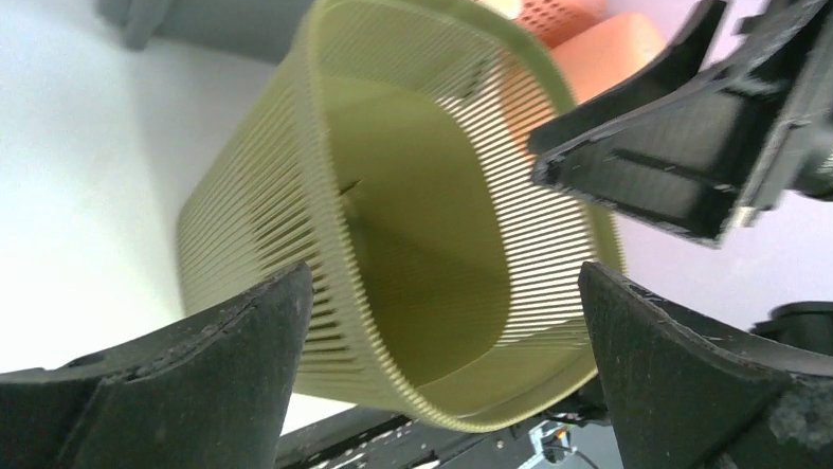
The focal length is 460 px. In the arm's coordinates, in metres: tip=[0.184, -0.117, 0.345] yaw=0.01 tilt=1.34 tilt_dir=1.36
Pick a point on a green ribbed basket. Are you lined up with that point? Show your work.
Green ribbed basket: pixel (365, 182)
Going straight down, the gripper lands at: (354, 296)
Error right in the picture ≈ 0.150 m
Error up in the picture ≈ 0.189 m
Picture right, in the arm's axes = (cos(yaw), sin(yaw)) = (cos(0.01), sin(0.01)) = (1.000, 0.010)
Picture up, in the arm's axes = (-sin(yaw), cos(yaw)) = (-0.010, 1.000)
Move = error right × picture right + error up × picture up = 0.150 × (1.000, 0.010) + 0.189 × (-0.010, 1.000) = (0.148, 0.191) m
Goal = tip + move = (0.184, -0.117) + (0.148, 0.191) = (0.332, 0.074) m
Distance to move = √(0.148² + 0.191²) = 0.242 m
Lined up (within 0.02 m)? 0.242 ≥ 0.02, so no
